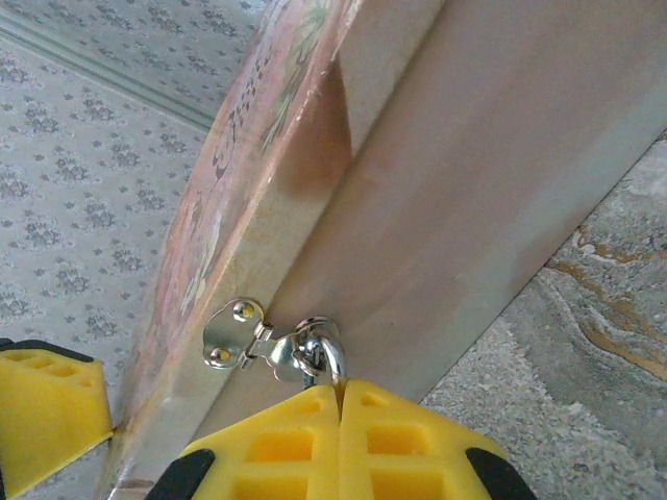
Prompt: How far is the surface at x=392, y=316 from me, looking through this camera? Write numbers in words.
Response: Eleven centimetres

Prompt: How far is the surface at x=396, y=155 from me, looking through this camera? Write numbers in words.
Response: Eight centimetres

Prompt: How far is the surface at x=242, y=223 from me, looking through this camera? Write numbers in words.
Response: Nine centimetres

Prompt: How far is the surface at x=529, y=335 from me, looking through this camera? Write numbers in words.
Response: Twelve centimetres

